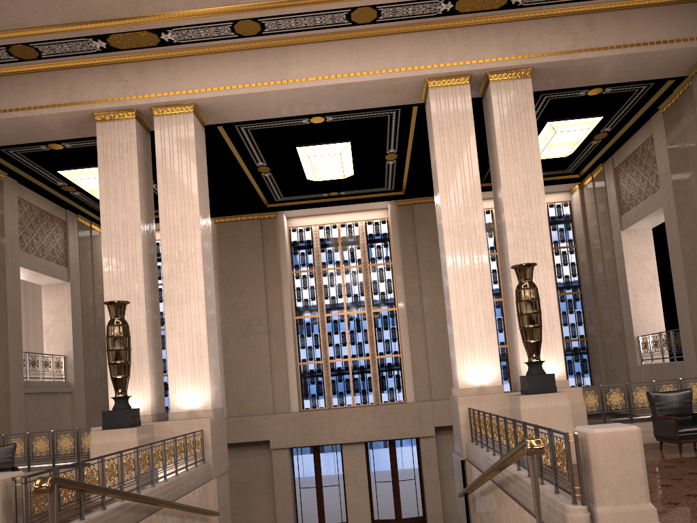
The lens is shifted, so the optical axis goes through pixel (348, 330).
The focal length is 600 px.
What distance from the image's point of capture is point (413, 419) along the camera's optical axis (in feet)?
52.5

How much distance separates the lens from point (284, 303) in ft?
55.3

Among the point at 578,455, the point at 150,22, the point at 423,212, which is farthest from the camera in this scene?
the point at 423,212

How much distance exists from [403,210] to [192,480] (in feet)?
35.1

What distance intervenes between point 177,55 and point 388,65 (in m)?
3.62

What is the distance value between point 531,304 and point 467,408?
6.66 feet

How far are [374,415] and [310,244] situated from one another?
534 cm

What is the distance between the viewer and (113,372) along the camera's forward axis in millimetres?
8601

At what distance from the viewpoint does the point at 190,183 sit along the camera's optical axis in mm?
10250

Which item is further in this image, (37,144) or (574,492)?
(37,144)

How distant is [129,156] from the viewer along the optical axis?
33.9 ft

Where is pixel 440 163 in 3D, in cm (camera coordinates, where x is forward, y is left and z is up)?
(1007, -155, 280)

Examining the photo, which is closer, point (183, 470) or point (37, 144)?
point (183, 470)

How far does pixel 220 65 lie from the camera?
33.5ft

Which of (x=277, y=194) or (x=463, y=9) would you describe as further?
(x=277, y=194)

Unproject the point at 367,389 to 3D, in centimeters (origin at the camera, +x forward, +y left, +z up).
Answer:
(1711, -55, -168)

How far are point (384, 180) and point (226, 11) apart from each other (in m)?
6.93

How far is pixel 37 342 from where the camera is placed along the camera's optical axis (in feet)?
58.1

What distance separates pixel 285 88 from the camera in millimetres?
10138

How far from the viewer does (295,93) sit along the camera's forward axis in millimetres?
10321

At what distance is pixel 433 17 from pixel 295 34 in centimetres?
231

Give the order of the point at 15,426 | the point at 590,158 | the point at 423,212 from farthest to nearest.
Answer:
the point at 423,212 > the point at 590,158 > the point at 15,426

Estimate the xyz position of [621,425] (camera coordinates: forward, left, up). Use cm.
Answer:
(452, -205, -72)
